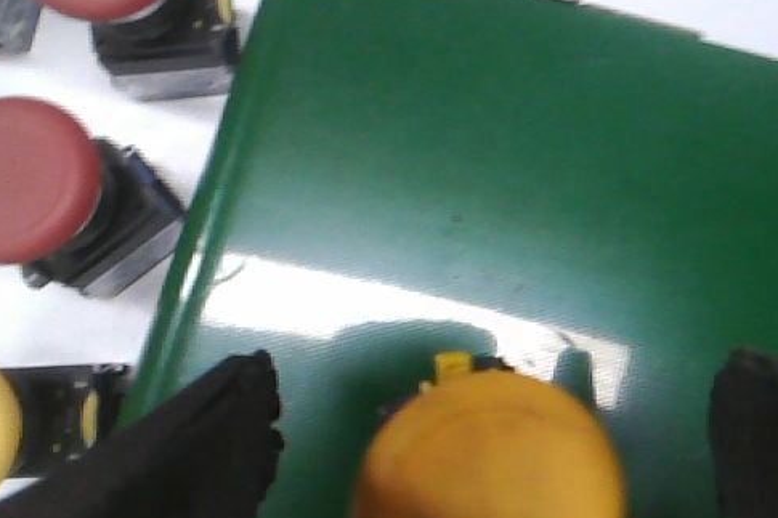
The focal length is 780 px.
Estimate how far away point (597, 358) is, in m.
0.186
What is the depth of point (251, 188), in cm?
18.5
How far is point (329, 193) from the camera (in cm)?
18.7
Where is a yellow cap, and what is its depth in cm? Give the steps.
Location: (488, 515)
Edge pixels: (353, 507), (624, 507)
Size in the image = 624 - 353 = 271 px
True size ≈ 4.6 cm
Depth = focal length * true size / size in the image = 780 * 4.6 / 271 = 13.2 cm
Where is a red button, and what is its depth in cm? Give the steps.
Location: (42, 164)
Edge pixels: (42, 101), (42, 255)
Size in the image = 255 - 101 = 154 px
True size ≈ 3.5 cm
Depth = focal length * true size / size in the image = 780 * 3.5 / 154 = 17.7 cm
